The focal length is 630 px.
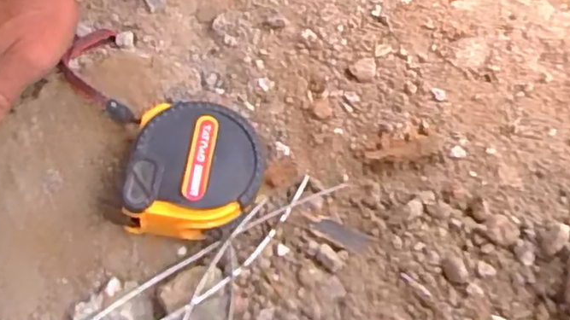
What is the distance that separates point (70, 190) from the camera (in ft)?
1.160

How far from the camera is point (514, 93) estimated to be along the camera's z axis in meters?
0.389

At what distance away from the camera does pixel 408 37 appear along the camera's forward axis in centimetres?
41.4

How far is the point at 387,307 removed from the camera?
32.9 centimetres

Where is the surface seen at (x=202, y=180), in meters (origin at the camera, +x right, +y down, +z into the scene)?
(-0.040, 0.009, 0.320)

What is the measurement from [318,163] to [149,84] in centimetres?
11.2

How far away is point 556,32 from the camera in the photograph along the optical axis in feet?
1.342

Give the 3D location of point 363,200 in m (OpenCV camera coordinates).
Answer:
(0.045, 0.022, 0.360)

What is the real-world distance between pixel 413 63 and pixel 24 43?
0.237 m

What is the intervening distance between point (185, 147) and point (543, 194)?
0.201 metres

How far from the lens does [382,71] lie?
40.3 cm

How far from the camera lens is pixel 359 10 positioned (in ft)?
1.408

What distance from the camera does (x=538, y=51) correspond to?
0.404 meters

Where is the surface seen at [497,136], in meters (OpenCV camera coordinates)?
(0.128, -0.015, 0.375)

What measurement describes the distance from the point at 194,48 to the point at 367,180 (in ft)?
0.502

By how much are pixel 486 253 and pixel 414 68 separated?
0.419 ft

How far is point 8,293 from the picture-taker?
1.077ft
